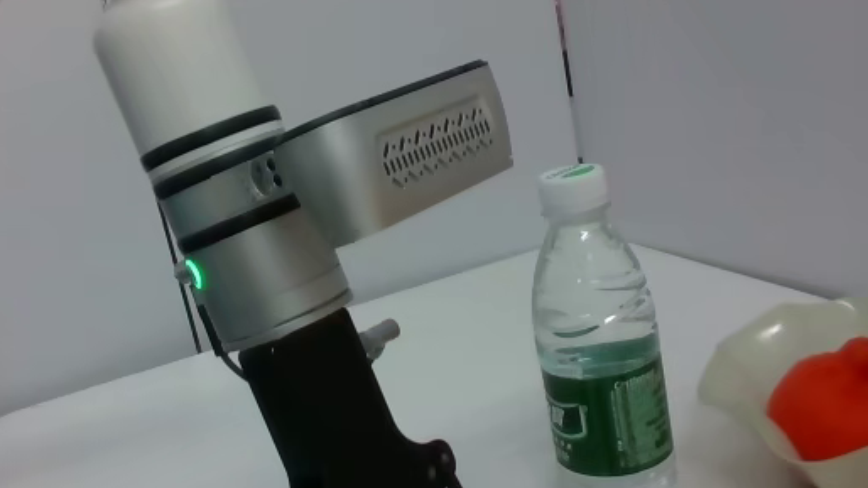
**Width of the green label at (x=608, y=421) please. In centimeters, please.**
approx. 5.7 centimetres

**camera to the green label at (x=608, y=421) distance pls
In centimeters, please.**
approx. 50.1 centimetres

